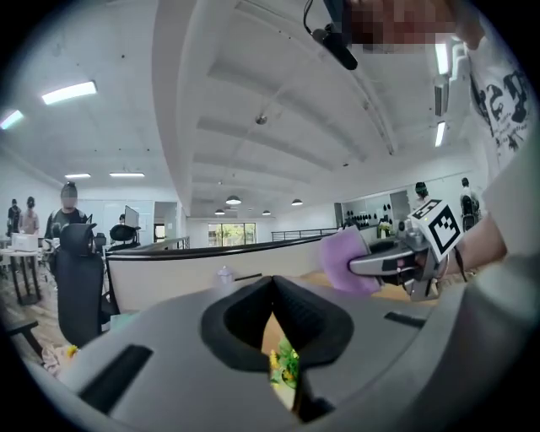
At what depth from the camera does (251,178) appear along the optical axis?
525.1 cm

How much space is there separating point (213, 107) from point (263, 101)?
3.478 ft

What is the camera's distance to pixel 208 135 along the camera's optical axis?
2.818 m

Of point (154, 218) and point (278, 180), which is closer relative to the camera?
point (154, 218)

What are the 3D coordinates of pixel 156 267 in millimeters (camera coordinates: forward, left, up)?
(414, 492, -233)

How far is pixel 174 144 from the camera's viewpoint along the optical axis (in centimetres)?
122.5

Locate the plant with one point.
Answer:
[285,365]

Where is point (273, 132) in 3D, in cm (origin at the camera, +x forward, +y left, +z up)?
(308.8, -8.5, 218.9)

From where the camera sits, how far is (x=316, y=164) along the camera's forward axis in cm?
456.0

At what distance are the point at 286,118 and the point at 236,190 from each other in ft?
12.861

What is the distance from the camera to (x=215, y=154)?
3584mm

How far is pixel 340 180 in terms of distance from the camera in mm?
5239

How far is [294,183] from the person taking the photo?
242.94 inches

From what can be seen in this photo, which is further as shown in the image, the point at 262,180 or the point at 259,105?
the point at 262,180

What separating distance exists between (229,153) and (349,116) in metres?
3.489

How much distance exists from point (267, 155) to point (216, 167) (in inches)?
72.83

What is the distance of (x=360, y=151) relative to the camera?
373.3cm

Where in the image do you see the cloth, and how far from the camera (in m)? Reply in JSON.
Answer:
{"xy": [341, 260], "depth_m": 0.195}

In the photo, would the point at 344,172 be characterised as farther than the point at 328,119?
Yes
